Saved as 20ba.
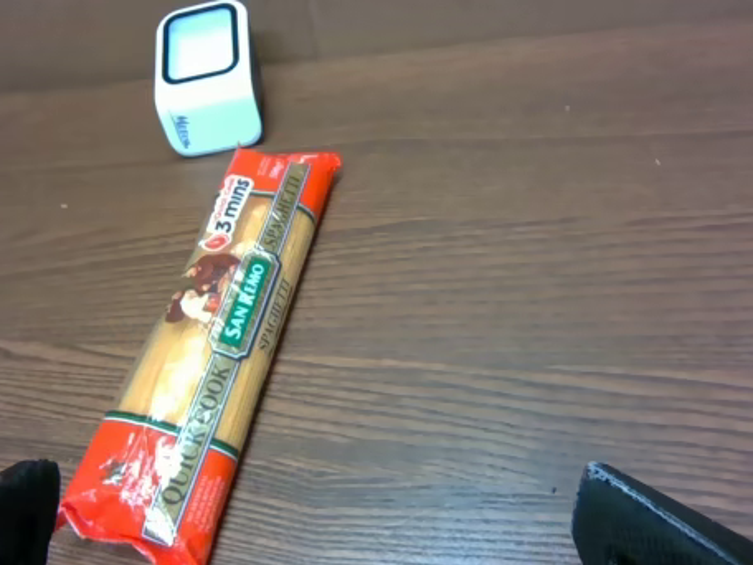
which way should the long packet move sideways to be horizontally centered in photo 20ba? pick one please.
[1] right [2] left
[1]
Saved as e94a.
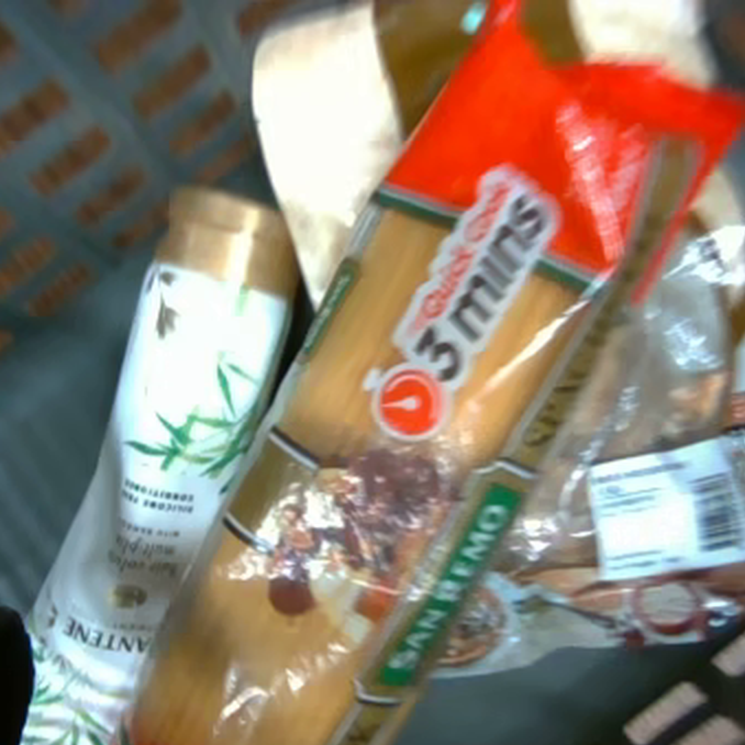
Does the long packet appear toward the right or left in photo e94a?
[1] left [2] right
[2]
